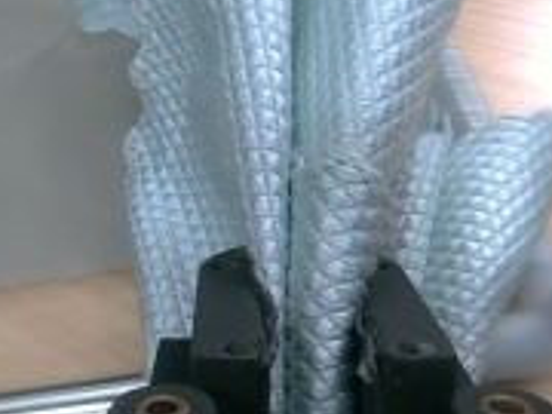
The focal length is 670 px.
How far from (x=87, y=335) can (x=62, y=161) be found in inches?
1.82

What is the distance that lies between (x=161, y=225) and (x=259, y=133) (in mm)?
24

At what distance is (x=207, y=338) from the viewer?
7.4 centimetres

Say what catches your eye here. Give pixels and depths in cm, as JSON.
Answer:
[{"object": "pale mint-green waffle-weave cloth", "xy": [360, 87], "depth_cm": 8.5}]

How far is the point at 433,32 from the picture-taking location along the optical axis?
0.090 metres

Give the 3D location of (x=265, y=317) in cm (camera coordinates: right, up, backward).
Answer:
(-0.1, -1.4, -8.3)

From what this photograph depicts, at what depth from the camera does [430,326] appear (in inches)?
3.00

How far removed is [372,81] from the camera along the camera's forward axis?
8.5 centimetres

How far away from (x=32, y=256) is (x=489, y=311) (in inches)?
3.60

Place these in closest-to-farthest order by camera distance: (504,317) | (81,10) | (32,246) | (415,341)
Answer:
(415,341), (504,317), (32,246), (81,10)

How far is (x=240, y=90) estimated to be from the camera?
8.8 centimetres

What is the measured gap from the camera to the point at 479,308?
0.091 m

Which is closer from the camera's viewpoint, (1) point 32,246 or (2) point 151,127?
(2) point 151,127

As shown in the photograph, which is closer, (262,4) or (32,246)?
(262,4)

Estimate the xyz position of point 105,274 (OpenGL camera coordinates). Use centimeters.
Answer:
(-3.5, -1.4, -13.4)

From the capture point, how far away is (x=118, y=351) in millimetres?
123

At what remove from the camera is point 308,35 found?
0.296 ft

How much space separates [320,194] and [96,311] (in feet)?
0.212
